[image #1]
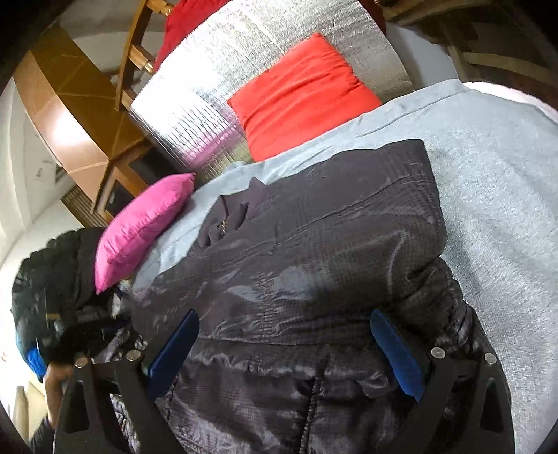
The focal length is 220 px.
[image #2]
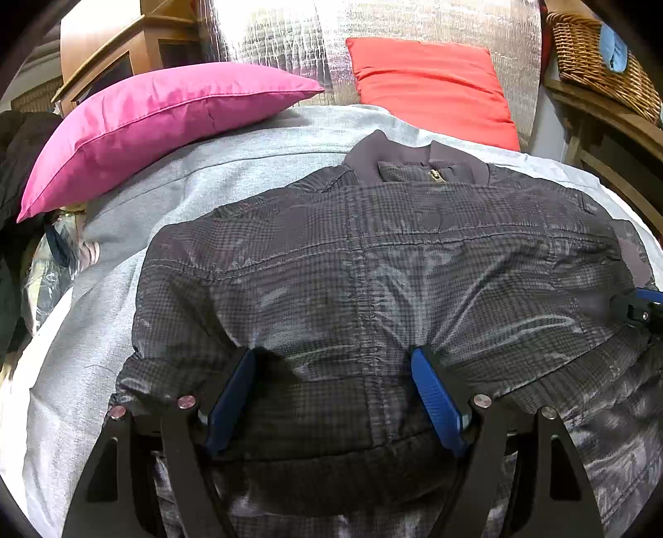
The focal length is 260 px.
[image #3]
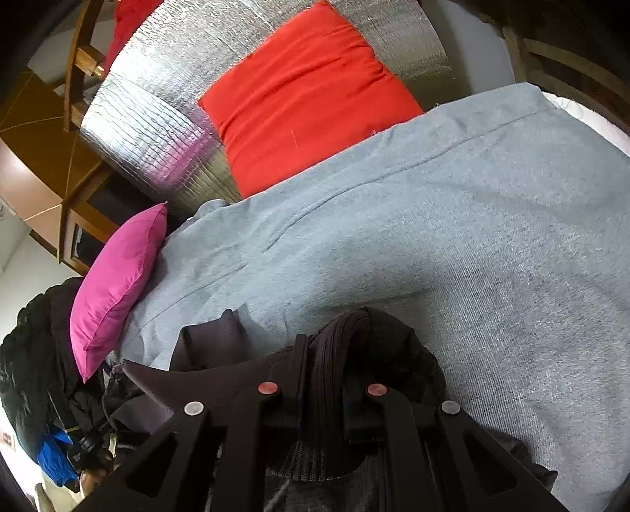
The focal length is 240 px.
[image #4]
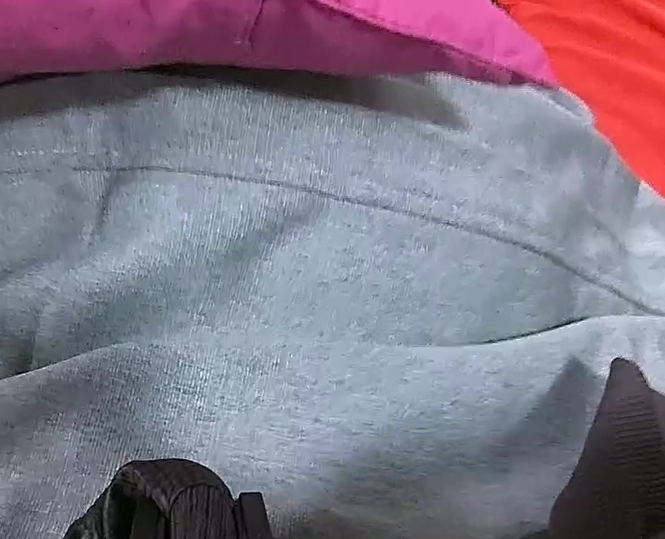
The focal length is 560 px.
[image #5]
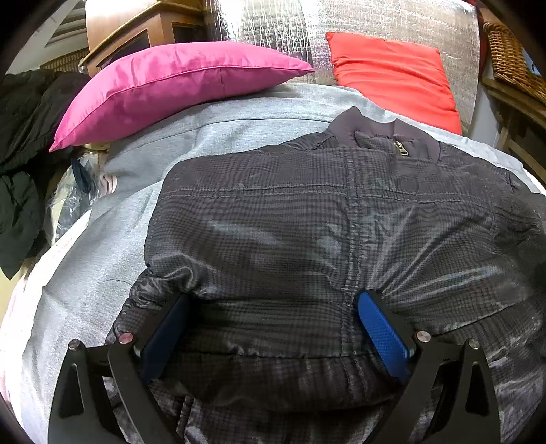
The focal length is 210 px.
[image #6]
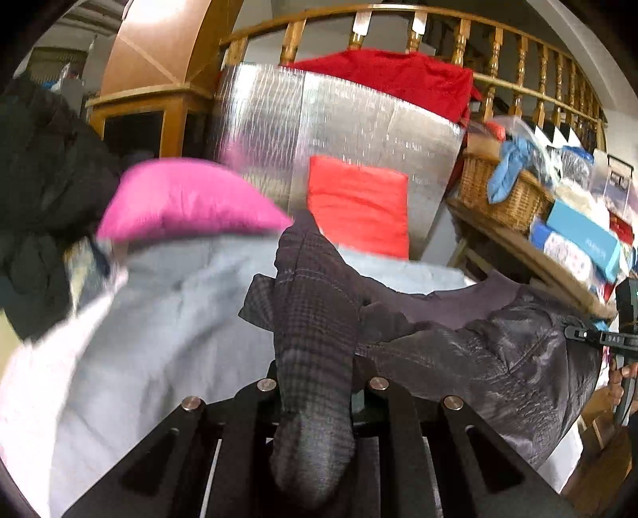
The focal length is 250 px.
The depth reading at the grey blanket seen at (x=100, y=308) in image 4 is 7.6 inches.
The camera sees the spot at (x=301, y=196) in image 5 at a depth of 5.5 inches.
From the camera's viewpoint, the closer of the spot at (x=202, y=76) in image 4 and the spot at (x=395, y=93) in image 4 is the spot at (x=202, y=76) in image 4.
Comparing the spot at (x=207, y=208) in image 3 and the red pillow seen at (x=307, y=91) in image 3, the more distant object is the spot at (x=207, y=208) in image 3.
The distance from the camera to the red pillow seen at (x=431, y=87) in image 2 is 16.5 inches.
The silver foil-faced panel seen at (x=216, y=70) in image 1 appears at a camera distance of 21.3 inches.
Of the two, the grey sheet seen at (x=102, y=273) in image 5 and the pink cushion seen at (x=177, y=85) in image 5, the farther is the pink cushion.
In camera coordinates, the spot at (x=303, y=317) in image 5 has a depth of 4.3 inches.
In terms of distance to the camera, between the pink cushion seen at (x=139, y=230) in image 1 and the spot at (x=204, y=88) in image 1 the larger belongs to the spot at (x=204, y=88) in image 1.
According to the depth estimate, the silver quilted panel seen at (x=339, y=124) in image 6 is 30.1 inches from the camera.
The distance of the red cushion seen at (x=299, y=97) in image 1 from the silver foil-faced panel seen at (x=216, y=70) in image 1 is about 13.9 inches.
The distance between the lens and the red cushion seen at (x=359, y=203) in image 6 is 31.8 inches.
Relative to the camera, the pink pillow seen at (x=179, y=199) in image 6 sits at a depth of 14.5 inches.
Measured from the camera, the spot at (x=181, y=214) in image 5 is 5.6 inches away.
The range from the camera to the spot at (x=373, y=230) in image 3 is 7.9 inches.
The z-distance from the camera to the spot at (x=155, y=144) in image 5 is 11.5 inches.
